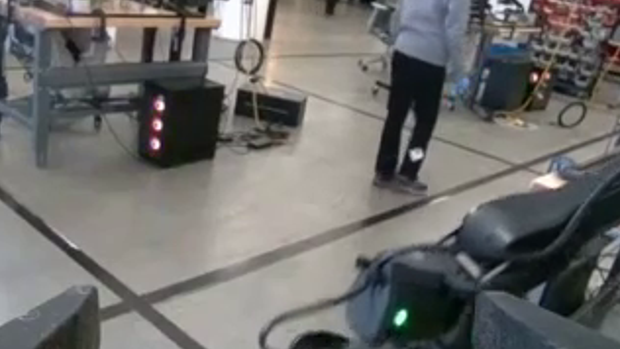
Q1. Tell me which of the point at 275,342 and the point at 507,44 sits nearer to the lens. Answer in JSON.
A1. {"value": "point at 275,342"}

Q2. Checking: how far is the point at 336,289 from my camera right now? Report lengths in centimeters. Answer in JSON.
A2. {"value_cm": 283}

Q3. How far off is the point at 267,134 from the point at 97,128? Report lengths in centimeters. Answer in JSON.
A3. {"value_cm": 122}

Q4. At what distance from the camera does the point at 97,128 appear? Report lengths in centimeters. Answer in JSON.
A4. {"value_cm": 424}

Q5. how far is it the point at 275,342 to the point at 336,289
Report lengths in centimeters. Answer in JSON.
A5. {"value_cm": 55}

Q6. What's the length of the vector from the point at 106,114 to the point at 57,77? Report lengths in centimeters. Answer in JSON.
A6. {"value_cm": 96}

